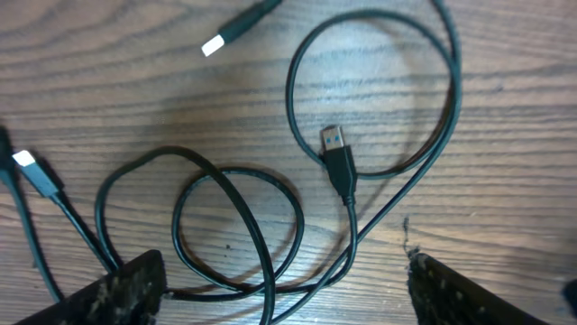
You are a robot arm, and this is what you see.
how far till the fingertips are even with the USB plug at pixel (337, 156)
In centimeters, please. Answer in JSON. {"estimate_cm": 9.1}
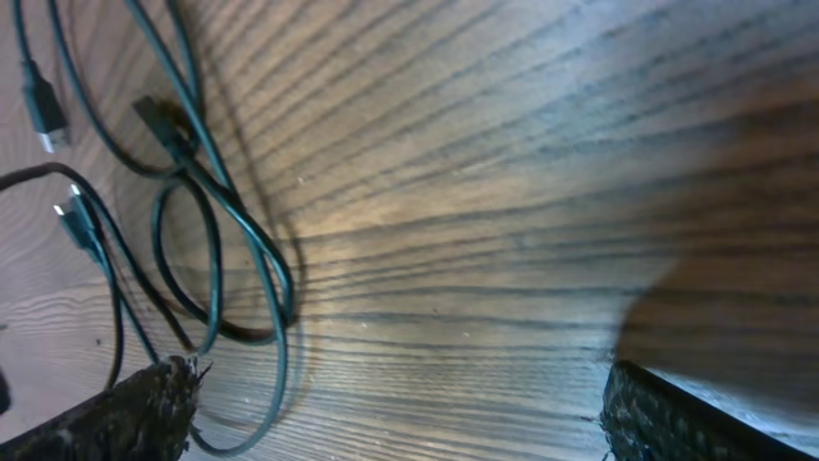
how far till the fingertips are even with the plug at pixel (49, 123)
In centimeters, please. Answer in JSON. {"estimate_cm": 16.0}
